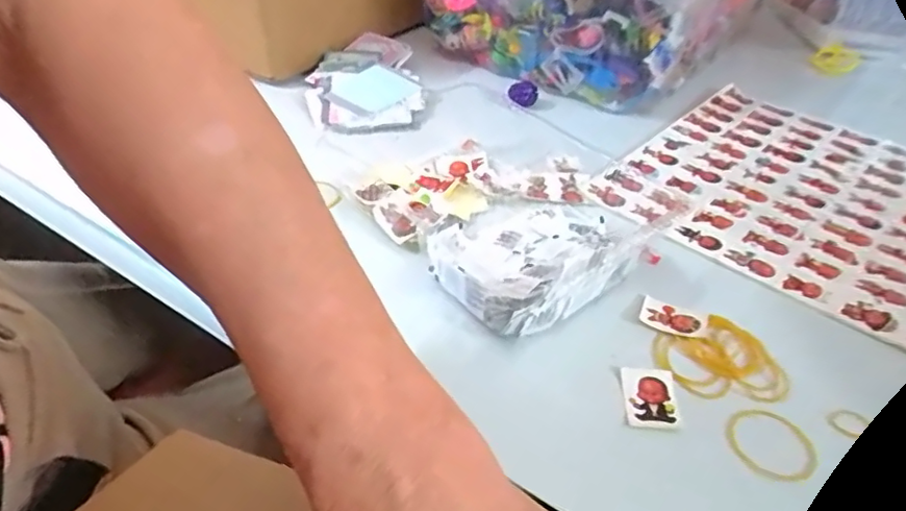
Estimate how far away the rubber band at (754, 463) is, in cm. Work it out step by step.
Edges: (728, 418), (812, 474)
True size ≈ 5.4 cm
Size in the image = √((812 - 728)² + (474 - 418)²) = 101 px
Focal length ≈ 610 px
Depth = focal length · true size / size in the image = 610 · 5.4 / 101 = 32.6 cm
